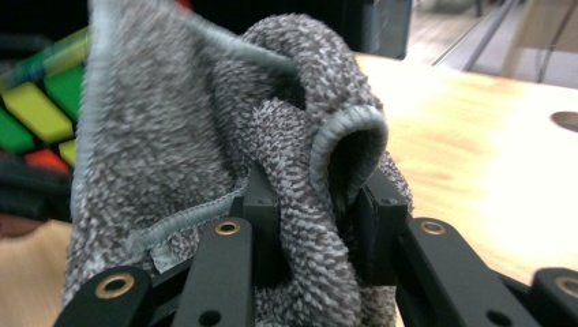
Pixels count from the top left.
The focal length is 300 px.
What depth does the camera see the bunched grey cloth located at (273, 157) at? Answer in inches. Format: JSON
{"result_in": 3.3}

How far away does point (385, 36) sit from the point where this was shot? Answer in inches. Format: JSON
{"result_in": 64.5}

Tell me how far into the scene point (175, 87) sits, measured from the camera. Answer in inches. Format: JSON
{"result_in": 3.8}

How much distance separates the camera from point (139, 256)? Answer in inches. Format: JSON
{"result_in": 3.3}

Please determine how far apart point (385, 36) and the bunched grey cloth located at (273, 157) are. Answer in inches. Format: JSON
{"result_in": 70.5}

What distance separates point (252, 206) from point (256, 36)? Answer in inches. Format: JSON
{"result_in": 2.2}

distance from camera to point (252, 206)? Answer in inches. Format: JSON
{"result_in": 2.9}

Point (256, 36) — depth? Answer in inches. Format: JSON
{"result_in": 3.7}

